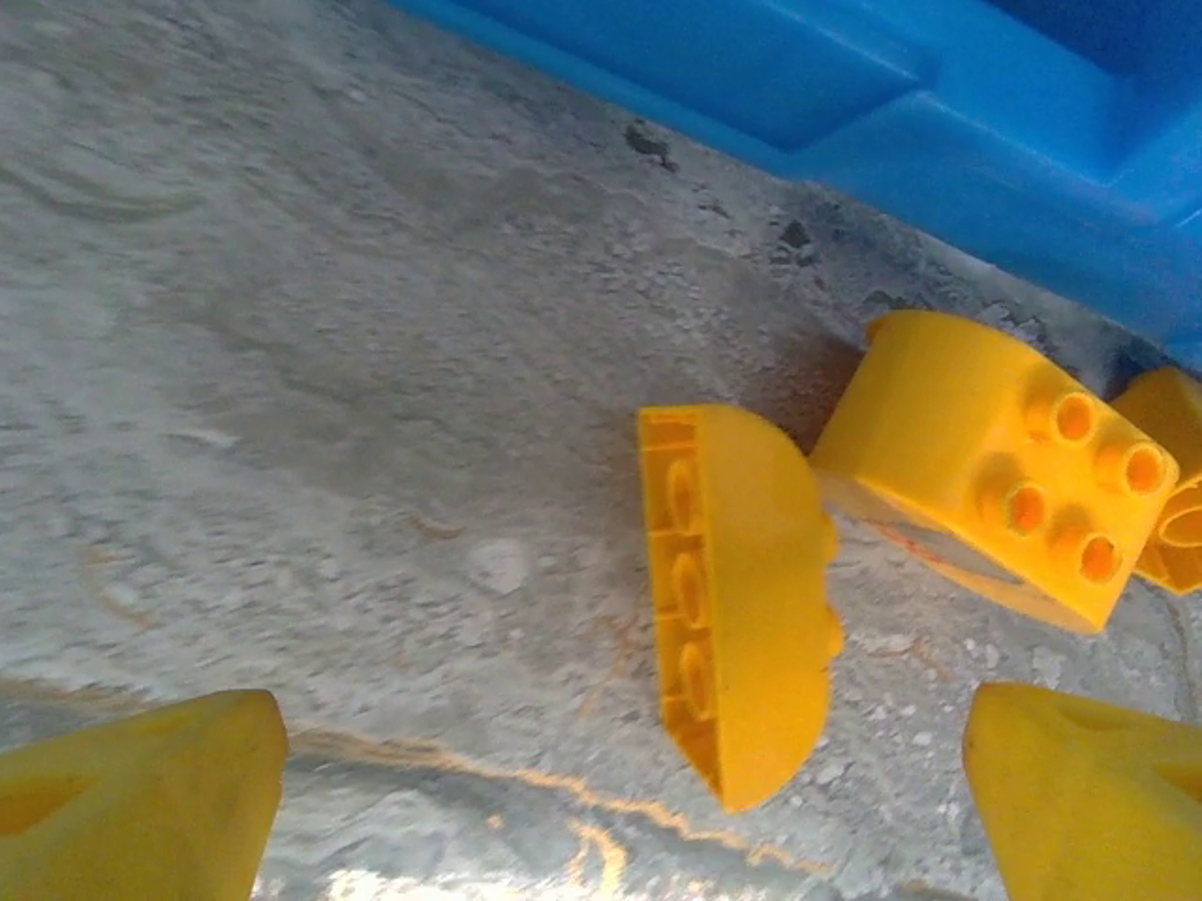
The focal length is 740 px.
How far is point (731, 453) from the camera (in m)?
0.110
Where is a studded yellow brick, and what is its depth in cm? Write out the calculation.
Pixel: (996, 472)
Opposite edges: (847, 389), (1147, 541)
Size in the image = √((1147 - 847)² + (541 - 389)²) = 336 px
Real size ≈ 5.6 cm
Depth = focal length × real size / size in the image = 740 × 5.6 / 336 = 12.3 cm
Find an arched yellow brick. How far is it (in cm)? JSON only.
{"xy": [742, 601], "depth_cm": 11.2}
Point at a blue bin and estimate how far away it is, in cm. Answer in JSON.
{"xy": [902, 94], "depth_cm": 9.0}
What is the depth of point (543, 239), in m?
0.133
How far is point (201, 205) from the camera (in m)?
0.120
